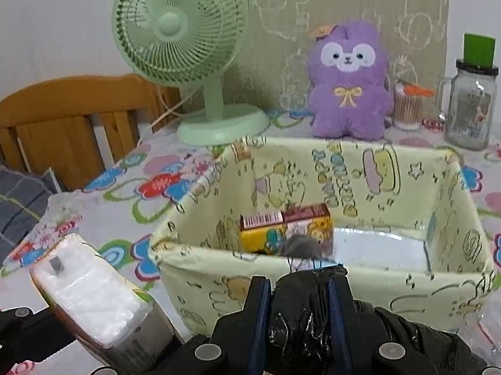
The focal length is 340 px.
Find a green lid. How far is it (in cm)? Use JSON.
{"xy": [478, 49], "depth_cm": 42.0}
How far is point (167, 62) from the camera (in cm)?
43.6
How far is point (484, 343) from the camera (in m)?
0.212
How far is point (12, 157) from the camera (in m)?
0.896
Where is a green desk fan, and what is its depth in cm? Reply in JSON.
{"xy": [178, 27], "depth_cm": 39.9}
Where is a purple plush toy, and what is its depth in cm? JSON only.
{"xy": [347, 82], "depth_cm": 50.7}
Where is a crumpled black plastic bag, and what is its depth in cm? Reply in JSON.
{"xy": [301, 331], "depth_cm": 10.3}
